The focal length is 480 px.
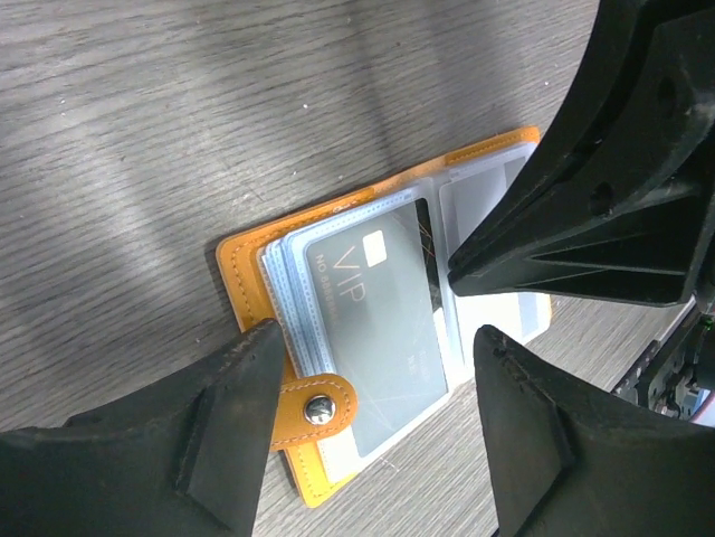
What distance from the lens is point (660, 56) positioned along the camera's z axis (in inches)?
3.59

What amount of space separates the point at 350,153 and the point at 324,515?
5.43 inches

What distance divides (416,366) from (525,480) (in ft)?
0.32

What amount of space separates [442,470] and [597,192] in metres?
0.16

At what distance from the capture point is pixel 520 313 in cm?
22.1

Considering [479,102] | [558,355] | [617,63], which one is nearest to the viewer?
[617,63]

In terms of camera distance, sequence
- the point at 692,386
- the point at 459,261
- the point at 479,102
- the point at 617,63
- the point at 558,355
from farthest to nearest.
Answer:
the point at 692,386 > the point at 558,355 > the point at 479,102 > the point at 459,261 > the point at 617,63

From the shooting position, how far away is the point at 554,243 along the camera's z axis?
15.0cm

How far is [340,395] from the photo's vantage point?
0.470ft

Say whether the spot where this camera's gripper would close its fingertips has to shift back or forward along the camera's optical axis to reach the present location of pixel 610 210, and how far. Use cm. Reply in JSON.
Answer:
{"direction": "back", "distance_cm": 3.3}

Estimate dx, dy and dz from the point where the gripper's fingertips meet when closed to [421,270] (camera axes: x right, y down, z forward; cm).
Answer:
(1.8, -1.8, 3.1)

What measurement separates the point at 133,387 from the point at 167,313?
0.02 m

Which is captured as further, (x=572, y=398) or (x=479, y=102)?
(x=479, y=102)

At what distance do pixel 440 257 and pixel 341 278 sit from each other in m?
0.05

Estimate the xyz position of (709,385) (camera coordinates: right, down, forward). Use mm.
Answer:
(304, 101, 395)

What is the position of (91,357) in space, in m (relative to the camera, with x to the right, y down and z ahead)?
(-0.069, 0.023, 0.128)

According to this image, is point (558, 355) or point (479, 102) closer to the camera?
point (479, 102)

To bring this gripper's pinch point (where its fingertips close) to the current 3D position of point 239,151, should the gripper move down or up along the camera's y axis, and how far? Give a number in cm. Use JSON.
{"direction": "up", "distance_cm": 5.3}

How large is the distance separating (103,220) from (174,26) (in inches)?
2.09

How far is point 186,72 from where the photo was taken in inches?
5.12

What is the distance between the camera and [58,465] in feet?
0.16

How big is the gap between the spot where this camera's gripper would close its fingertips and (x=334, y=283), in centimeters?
2.1

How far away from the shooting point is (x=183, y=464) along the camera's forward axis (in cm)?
7.6

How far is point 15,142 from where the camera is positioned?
0.365ft

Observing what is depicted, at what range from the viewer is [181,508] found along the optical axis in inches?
2.94

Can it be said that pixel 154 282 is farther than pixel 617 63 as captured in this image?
Yes

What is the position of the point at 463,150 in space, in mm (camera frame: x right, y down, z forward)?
(43, -48, 196)
